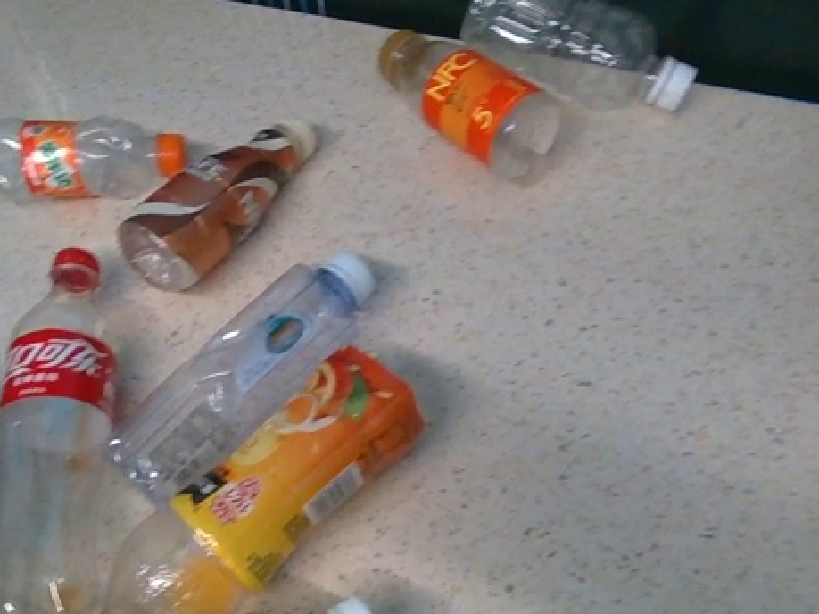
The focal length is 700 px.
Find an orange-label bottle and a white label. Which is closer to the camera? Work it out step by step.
Orange-label bottle: pixel (470, 95), depth ≈ 45.2 cm
White label: pixel (348, 482), depth ≈ 34.2 cm
Comparison: 34.2 < 45.2
Closer to the camera: white label
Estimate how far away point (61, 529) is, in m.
0.356
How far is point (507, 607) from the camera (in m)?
0.339
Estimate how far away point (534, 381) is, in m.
0.401
